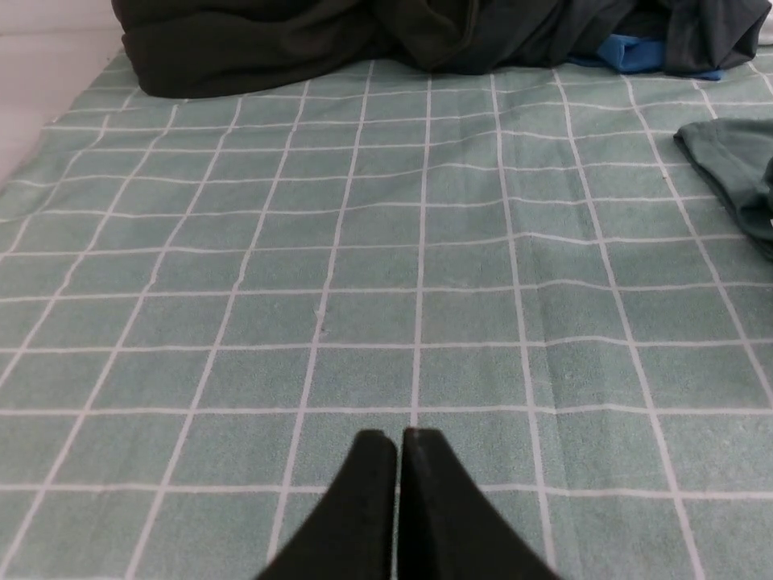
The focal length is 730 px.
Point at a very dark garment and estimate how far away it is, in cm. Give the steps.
Position in the image: (251, 40)
Opposite edges: (125, 49), (756, 49)
Size in pixels = 756 − 125 = 631 px
Real size ≈ 47.4 cm
Distance = focal length × real size ÷ size in pixels = 730 × 47.4 ÷ 631 = 54.8 cm
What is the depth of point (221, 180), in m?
0.46
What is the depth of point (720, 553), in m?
0.24
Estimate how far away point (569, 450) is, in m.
0.28
